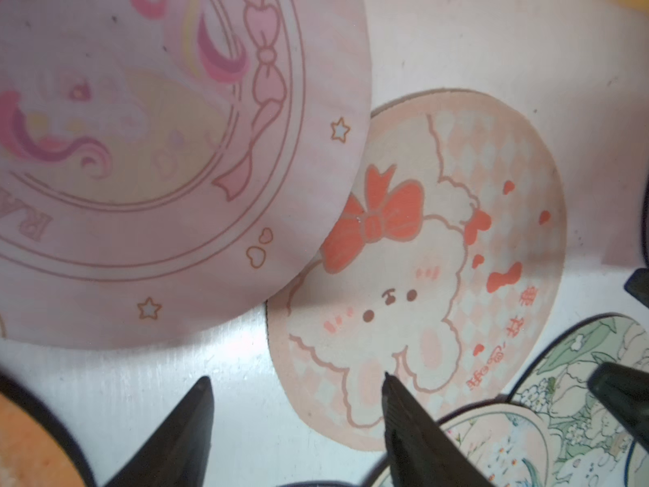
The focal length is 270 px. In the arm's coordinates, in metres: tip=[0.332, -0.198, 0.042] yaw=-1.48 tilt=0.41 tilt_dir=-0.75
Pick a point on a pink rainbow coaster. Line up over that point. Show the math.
Pink rainbow coaster: at (94, 168)
Spot straight below the gripper: (274, 349)
Error right in the picture ≈ -0.059 m
Error up in the picture ≈ 0.073 m
Picture right, in the arm's axes = (cos(yaw), sin(yaw)) = (cos(-1.48), sin(-1.48)) = (0.091, -0.996)
Picture up, in the arm's axes = (-sin(yaw), cos(yaw)) = (0.996, 0.091)
Move = error right * picture right + error up * picture up = -0.059 * (0.091, -0.996) + 0.073 * (0.996, 0.091) = (0.067, 0.065) m
Target = tip + move = (0.332, -0.198) + (0.067, 0.065) = (0.399, -0.133) m
Distance to move = sqrt(0.067^2 + 0.065^2) = 0.093 m
Lined up to begin with (within 0.02 m)? 0.093 >= 0.02, so no
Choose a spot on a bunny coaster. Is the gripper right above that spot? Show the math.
Bunny coaster: at (430, 295)
Spot straight below the gripper: (274, 349)
Error right in the picture ≈ 0.082 m
Error up in the picture ≈ 0.015 m
Picture right, in the arm's axes = (cos(yaw), sin(yaw)) = (cos(-1.48), sin(-1.48)) = (0.091, -0.996)
Picture up, in the arm's axes = (-sin(yaw), cos(yaw)) = (0.996, 0.091)
Move = error right * picture right + error up * picture up = 0.082 * (0.091, -0.996) + 0.015 * (0.996, 0.091) = (0.022, -0.080) m
Target = tip + move = (0.332, -0.198) + (0.022, -0.080) = (0.354, -0.278) m
Distance to move = sqrt(0.022^2 + (-0.080)^2) = 0.083 m
Lined up (within 0.02 m)? 0.083 >= 0.02, so no
